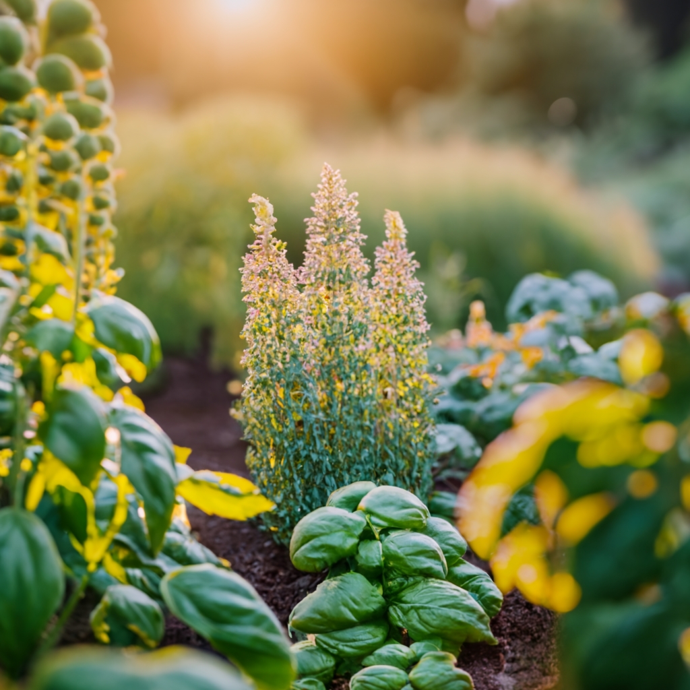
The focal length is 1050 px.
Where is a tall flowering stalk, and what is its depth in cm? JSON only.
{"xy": [333, 361], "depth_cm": 76.2}
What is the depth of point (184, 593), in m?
0.53
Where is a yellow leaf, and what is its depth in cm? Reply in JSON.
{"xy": [224, 495], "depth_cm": 61.7}
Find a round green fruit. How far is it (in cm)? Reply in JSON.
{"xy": [58, 74], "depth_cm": 58.2}
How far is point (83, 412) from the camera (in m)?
0.52
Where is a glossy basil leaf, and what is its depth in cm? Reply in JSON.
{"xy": [147, 466], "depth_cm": 53.0}
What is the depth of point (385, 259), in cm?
77.1
